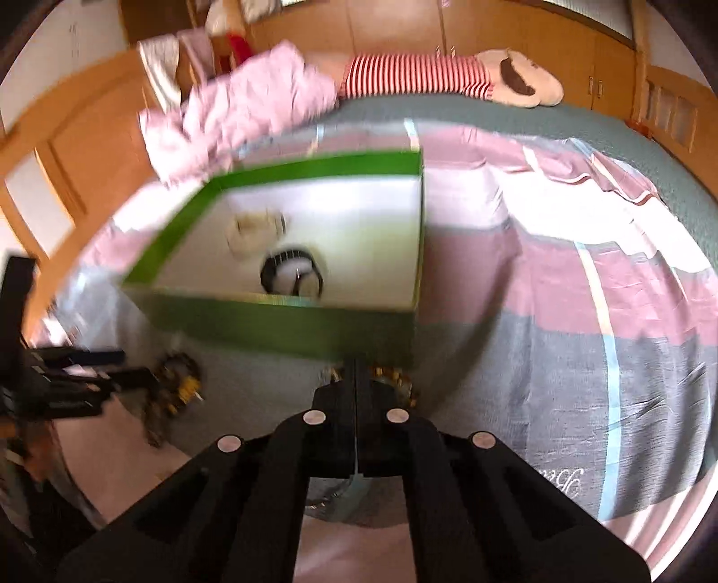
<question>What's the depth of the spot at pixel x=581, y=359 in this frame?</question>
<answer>Approx. 0.159 meters.</answer>
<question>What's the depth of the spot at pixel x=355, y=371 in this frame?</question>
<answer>Approx. 0.108 meters.</answer>
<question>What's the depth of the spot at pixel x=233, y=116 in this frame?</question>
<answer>Approx. 0.555 meters.</answer>
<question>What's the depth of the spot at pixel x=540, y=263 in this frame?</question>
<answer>Approx. 0.225 meters.</answer>
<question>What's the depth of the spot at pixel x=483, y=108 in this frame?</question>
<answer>Approx. 0.605 meters.</answer>
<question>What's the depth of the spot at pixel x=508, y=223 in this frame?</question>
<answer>Approx. 0.248 meters.</answer>
